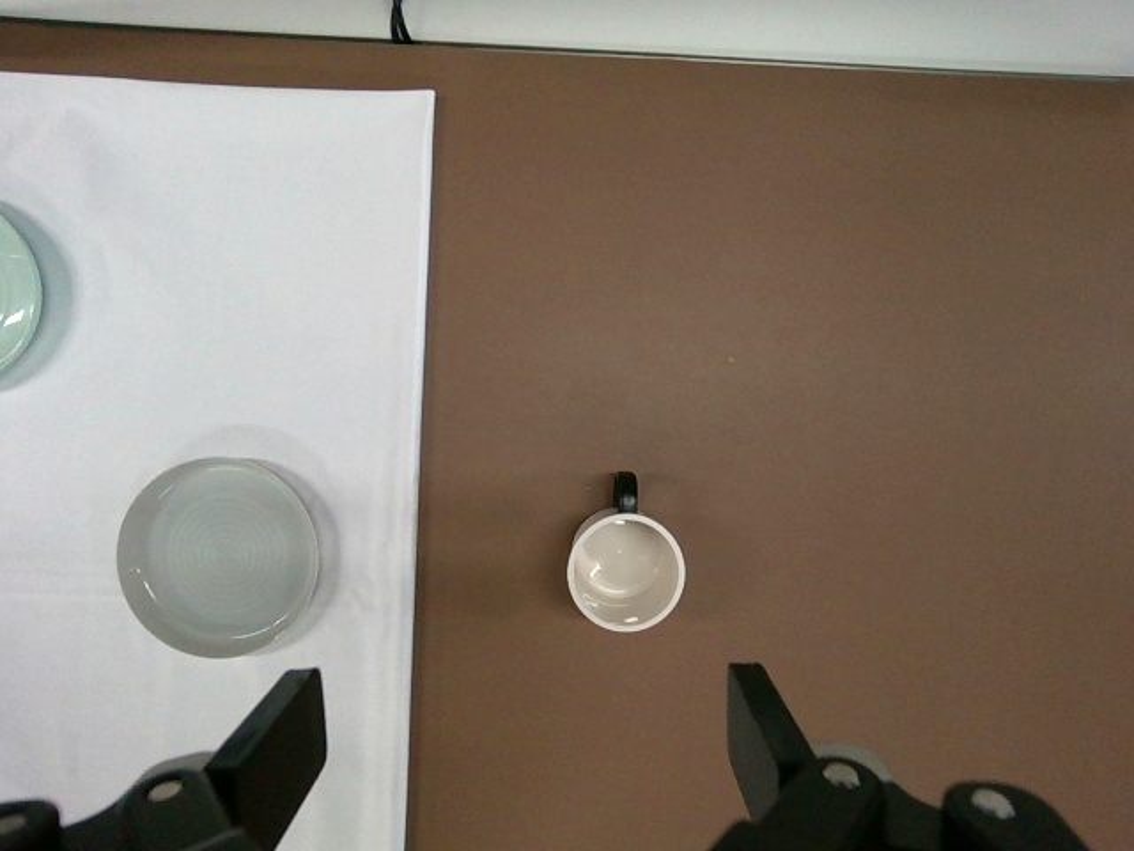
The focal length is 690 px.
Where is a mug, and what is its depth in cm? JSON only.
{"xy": [628, 562], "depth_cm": 62.5}
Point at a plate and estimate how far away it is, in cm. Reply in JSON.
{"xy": [218, 545], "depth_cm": 63.0}
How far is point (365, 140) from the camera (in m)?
0.628
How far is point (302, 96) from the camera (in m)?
0.627
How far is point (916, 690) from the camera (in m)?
0.632
